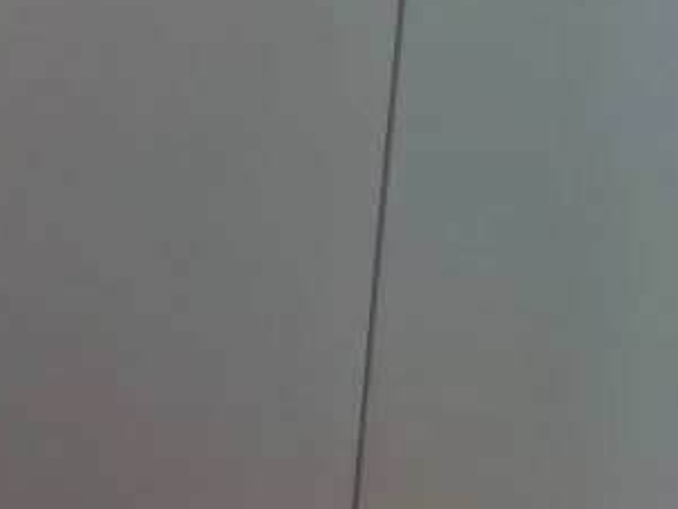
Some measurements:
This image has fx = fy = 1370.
Pixel (104,492) is at a depth of 44 centimetres.
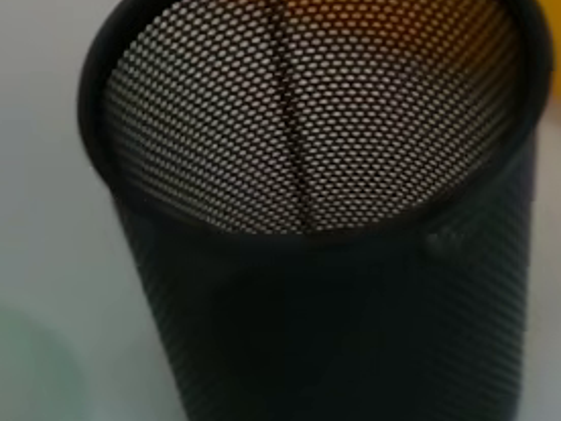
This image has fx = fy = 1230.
Pixel (515,285) is at a depth of 25 centimetres.
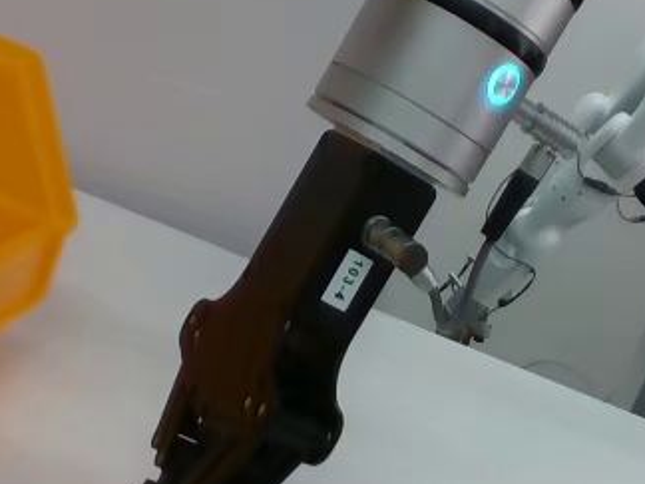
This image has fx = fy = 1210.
Pixel (62,339) is at a depth of 54 centimetres.
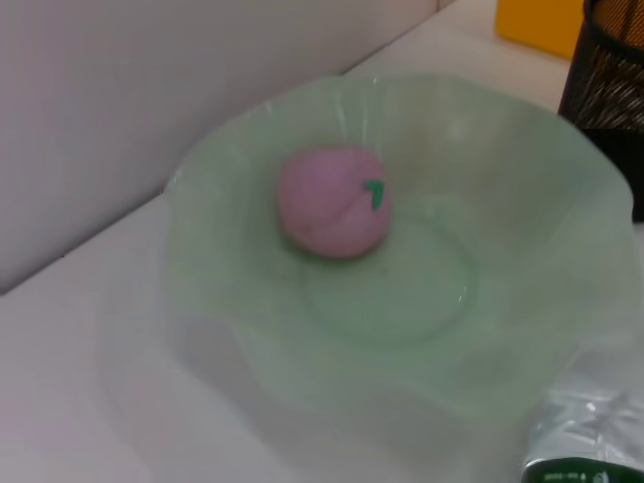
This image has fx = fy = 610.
Pixel (425,264) is at a depth of 33 centimetres.
